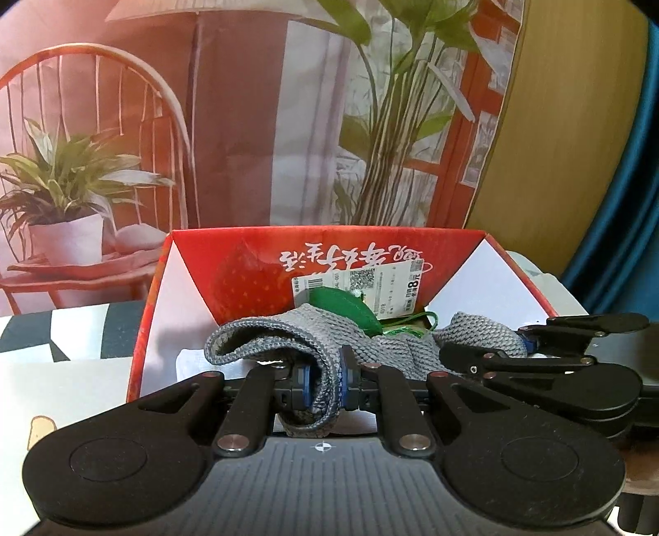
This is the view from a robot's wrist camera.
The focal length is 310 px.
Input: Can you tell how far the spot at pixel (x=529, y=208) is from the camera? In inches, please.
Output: Looks like 20.3 inches.
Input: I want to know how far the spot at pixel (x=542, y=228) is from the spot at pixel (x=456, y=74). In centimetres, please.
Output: I get 36.9 centimetres.
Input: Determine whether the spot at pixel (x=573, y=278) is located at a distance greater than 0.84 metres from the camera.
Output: Nope
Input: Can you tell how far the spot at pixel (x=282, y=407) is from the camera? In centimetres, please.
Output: It's roughly 9.2 centimetres from the lens.
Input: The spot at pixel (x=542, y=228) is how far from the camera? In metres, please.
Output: It's about 0.527 metres away.
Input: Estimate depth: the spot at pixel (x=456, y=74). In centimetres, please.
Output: That's 36.8 centimetres.
